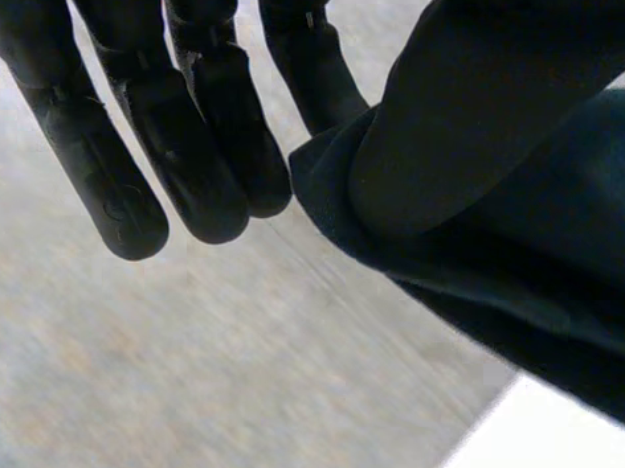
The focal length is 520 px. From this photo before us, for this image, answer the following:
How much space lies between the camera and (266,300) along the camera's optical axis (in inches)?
26.46

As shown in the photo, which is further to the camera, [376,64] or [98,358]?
[376,64]

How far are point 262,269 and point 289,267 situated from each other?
3.5 centimetres

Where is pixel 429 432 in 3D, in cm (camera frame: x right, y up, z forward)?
(15.1, -26.0, 68.4)

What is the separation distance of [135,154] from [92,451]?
0.38 m

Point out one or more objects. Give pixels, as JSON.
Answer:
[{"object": "garment", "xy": [589, 250]}]

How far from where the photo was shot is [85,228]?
2.114ft

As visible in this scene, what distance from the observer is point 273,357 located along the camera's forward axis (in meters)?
0.66

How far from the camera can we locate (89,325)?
0.63 meters

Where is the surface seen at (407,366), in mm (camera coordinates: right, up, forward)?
(123, -175, 691)

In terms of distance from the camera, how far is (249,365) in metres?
0.66

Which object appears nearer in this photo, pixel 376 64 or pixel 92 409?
pixel 92 409

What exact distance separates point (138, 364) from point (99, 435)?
97 millimetres

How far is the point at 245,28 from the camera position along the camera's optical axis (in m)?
0.72

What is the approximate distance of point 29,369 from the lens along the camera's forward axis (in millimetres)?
609

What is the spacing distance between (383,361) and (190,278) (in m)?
0.27

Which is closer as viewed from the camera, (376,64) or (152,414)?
(152,414)

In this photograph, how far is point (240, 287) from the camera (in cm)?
66.8
